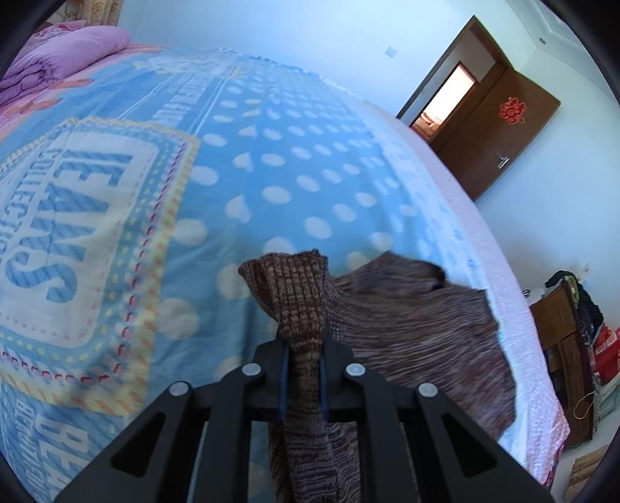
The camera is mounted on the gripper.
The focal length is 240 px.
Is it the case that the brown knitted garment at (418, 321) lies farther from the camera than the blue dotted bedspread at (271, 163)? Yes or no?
no
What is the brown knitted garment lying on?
The brown knitted garment is lying on a bed with a blue dotted cover.
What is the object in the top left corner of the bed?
A folded purple quilt
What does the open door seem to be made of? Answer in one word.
Wood
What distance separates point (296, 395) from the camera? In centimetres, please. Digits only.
9.3
